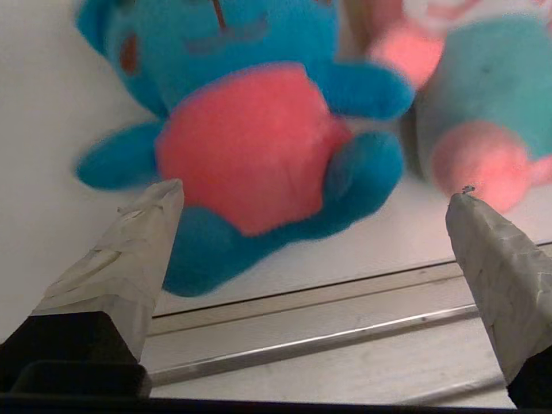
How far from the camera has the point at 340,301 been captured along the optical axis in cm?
23.6

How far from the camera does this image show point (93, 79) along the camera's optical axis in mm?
243

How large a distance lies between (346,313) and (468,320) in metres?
0.08

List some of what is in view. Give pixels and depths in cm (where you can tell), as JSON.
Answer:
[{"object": "blue toy", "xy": [252, 144]}, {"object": "pink toy", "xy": [494, 97], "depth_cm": 20.3}]

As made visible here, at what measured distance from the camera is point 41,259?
0.22m

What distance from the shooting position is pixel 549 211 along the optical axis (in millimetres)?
256

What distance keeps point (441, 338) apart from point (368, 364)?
51mm

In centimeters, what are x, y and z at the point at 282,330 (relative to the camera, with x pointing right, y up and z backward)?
(0.4, -7.6, -23.0)

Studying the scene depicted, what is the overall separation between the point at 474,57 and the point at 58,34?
255 millimetres

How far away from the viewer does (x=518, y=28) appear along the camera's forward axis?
21.1 cm

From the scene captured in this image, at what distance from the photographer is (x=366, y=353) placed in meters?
0.23

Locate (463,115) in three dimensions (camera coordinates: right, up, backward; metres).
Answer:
(0.103, 0.050, -0.204)

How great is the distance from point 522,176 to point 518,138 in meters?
0.02

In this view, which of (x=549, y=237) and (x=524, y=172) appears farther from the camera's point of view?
(x=549, y=237)

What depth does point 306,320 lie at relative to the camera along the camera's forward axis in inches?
9.16

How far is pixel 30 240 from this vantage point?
0.22 meters
